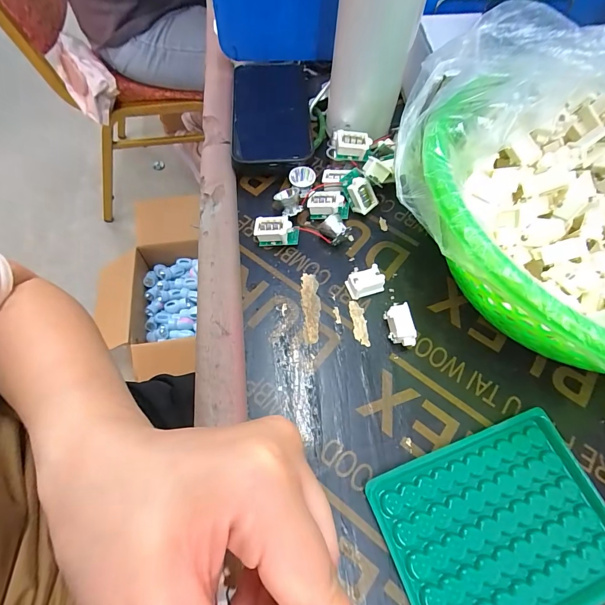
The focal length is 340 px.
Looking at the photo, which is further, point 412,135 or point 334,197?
point 334,197

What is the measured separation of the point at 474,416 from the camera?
8.97 inches

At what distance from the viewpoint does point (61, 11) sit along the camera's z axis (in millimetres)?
837

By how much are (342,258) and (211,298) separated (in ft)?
0.36

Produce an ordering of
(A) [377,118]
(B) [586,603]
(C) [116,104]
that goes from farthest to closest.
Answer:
(C) [116,104] → (A) [377,118] → (B) [586,603]

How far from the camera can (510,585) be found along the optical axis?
0.607 feet

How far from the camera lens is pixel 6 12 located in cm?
69.0

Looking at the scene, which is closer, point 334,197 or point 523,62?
point 523,62

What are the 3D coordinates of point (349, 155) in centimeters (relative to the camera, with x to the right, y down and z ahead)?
(4.1, -12.9, 30.0)

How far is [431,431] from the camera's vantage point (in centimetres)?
22.3

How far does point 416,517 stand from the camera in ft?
0.65

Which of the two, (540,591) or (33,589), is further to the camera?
(33,589)

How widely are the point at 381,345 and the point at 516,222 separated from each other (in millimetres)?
118

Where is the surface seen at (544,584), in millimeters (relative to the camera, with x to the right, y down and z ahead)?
(131, 152, 185)

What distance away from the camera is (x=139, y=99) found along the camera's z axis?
0.85 meters

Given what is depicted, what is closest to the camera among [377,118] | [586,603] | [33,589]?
[586,603]

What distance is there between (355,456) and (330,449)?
16mm

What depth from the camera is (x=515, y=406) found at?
9.12 inches

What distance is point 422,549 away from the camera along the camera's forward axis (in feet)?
0.63

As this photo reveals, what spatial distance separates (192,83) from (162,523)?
963mm

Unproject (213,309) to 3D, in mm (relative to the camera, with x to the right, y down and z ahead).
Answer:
(-63, 5, 244)

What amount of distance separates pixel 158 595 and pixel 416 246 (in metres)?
0.27

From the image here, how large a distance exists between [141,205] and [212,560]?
1.27 meters
